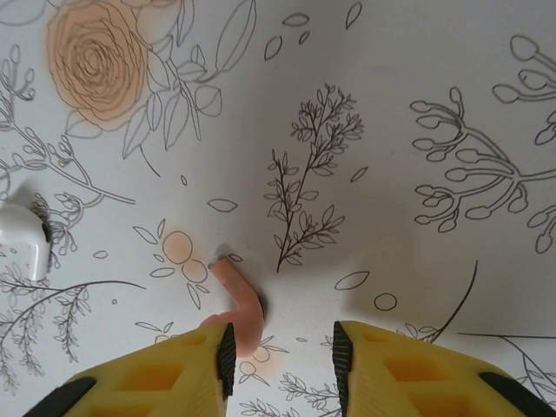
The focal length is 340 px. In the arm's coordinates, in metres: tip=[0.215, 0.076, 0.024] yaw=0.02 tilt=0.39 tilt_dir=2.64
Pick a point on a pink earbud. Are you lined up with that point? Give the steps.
Pink earbud: pixel (235, 291)
Where the gripper would land: (300, 309)
Gap right in the picture ≈ -0.021 m
Gap up in the picture ≈ 0.004 m
Picture right, in the arm's axes = (cos(yaw), sin(yaw)) = (cos(0.02), sin(0.02)) = (1.000, 0.020)
Picture up, in the arm's axes = (-sin(yaw), cos(yaw)) = (-0.020, 1.000)
Move = gap right × picture right + gap up × picture up = -0.021 × (1.000, 0.020) + 0.004 × (-0.020, 1.000) = (-0.021, 0.004) m
Goal = tip + move = (0.215, 0.076) + (-0.021, 0.004) = (0.194, 0.080) m
Distance to move = √((-0.021)² + 0.004²) = 0.021 m
Lined up (within 0.02 m)? 0.021 ≥ 0.02, so no
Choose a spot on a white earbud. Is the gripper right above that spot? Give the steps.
White earbud: pixel (22, 239)
Where the gripper would land: (300, 309)
Gap right in the picture ≈ -0.105 m
Gap up in the picture ≈ 0.017 m
Picture right, in the arm's axes = (cos(yaw), sin(yaw)) = (cos(0.02), sin(0.02)) = (1.000, 0.020)
Picture up, in the arm's axes = (-sin(yaw), cos(yaw)) = (-0.020, 1.000)
Move = gap right × picture right + gap up × picture up = -0.105 × (1.000, 0.020) + 0.017 × (-0.020, 1.000) = (-0.105, 0.015) m
Goal = tip + move = (0.215, 0.076) + (-0.105, 0.015) = (0.110, 0.091) m
Distance to move = √((-0.105)² + 0.015²) = 0.106 m
Lined up (within 0.02 m)? 0.106 ≥ 0.02, so no
